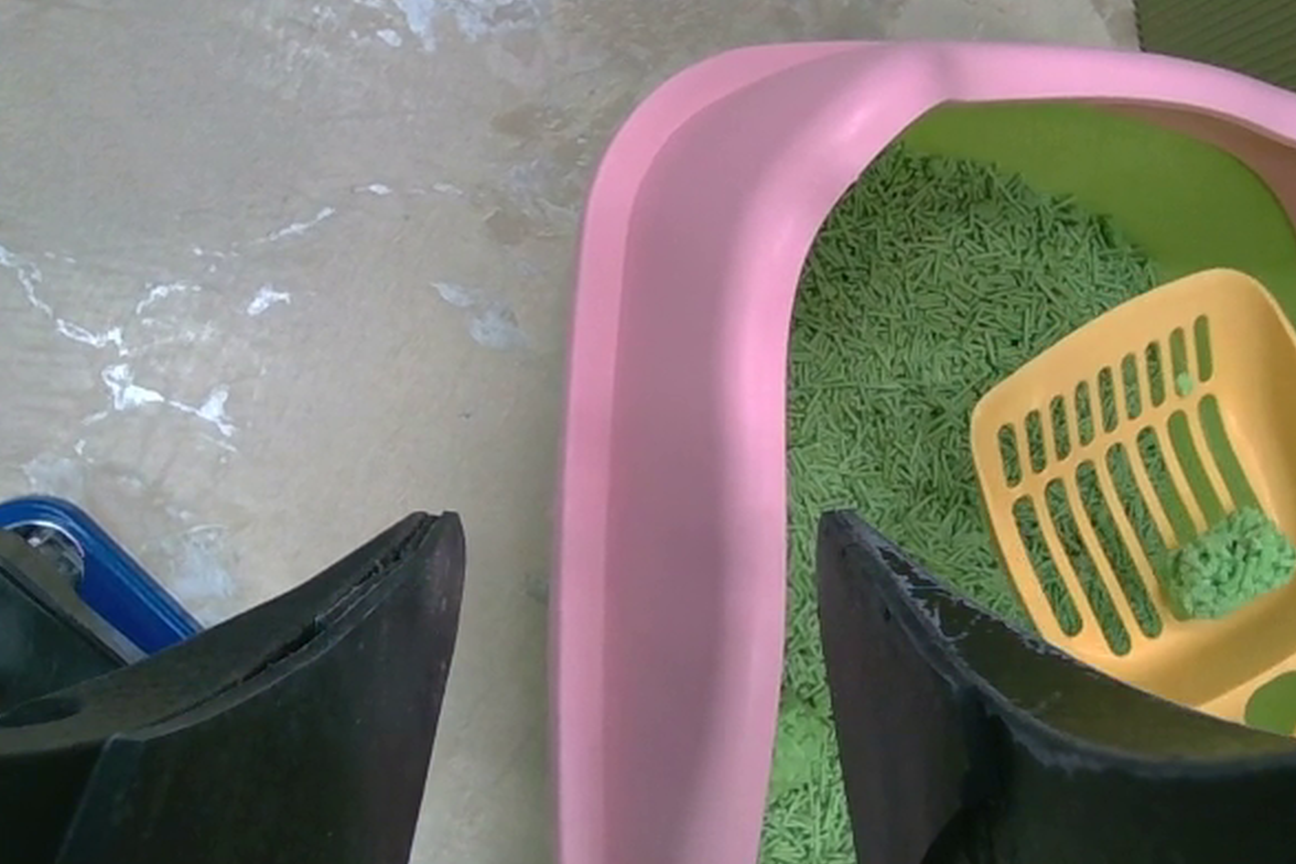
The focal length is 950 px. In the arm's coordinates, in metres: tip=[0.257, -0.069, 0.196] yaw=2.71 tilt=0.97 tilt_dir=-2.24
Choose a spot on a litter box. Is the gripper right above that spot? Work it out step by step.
Litter box: pixel (1292, 188)
Going straight down, the gripper lands at: (486, 495)
Error right in the image ≈ 0.256 m
Error up in the image ≈ 0.104 m
Image right, in the arm's axes = (cos(yaw), sin(yaw)) = (cos(2.71), sin(2.71)) = (-0.908, 0.418)
Image up, in the arm's axes = (-sin(yaw), cos(yaw)) = (-0.418, -0.908)
Move = error right × image right + error up × image up = 0.256 × (-0.908, 0.418) + 0.104 × (-0.418, -0.908) = (-0.276, 0.013) m
New position = tip + move = (0.257, -0.069) + (-0.276, 0.013) = (-0.019, -0.056) m
Length of the move = √((-0.276)² + 0.013²) = 0.276 m
Lined up (within 0.02 m)? 0.276 ≥ 0.02, so no
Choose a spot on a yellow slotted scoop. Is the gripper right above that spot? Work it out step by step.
Yellow slotted scoop: pixel (1162, 424)
Going straight down, the gripper lands at: (486, 495)
Error right in the image ≈ 0.171 m
Error up in the image ≈ 0.021 m
Image right, in the arm's axes = (cos(yaw), sin(yaw)) = (cos(2.71), sin(2.71)) = (-0.908, 0.418)
Image up, in the arm's axes = (-sin(yaw), cos(yaw)) = (-0.418, -0.908)
Move = error right × image right + error up × image up = 0.171 × (-0.908, 0.418) + 0.021 × (-0.418, -0.908) = (-0.164, 0.052) m
New position = tip + move = (0.257, -0.069) + (-0.164, 0.052) = (0.093, -0.017) m
Length of the move = √((-0.164)² + 0.052²) = 0.172 m
Lined up (within 0.02 m)? 0.172 ≥ 0.02, so no
